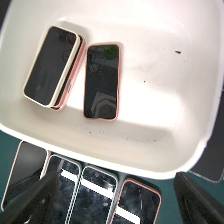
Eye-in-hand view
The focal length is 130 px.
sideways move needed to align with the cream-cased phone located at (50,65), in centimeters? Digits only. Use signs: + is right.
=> -12.7
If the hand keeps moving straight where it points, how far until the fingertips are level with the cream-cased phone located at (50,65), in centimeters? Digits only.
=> 19.9
